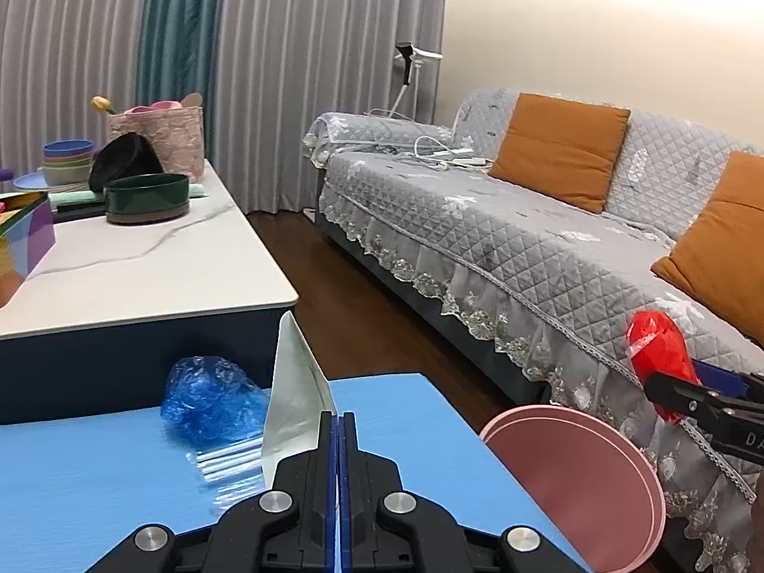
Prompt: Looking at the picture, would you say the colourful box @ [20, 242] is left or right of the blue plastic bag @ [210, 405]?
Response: Left.

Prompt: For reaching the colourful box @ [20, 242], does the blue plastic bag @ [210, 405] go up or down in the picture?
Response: Up.

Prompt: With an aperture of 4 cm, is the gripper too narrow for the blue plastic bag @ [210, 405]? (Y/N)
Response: Y.

